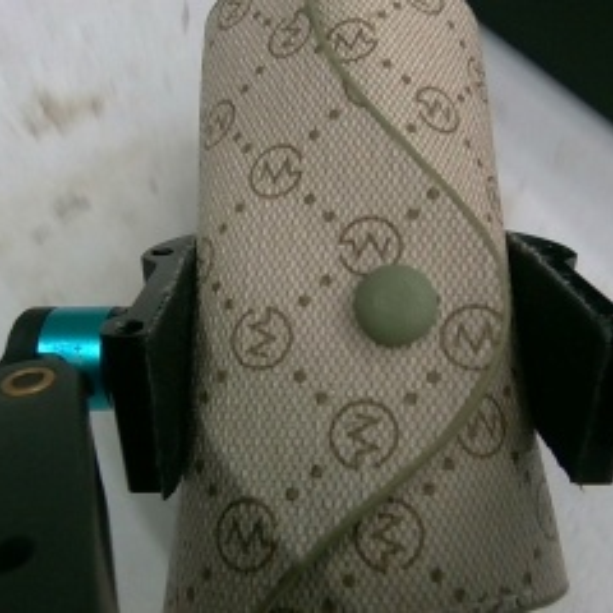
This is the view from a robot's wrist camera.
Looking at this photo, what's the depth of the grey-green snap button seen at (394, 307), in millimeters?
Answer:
The grey-green snap button seen at (394, 307) sits about 79 millimeters away.
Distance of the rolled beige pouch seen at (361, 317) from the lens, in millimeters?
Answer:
Around 81 millimeters.
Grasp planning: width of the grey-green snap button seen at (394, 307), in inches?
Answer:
My estimate is 0.5 inches.
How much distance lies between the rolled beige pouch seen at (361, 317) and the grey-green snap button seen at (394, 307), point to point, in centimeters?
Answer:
~0.5 centimeters
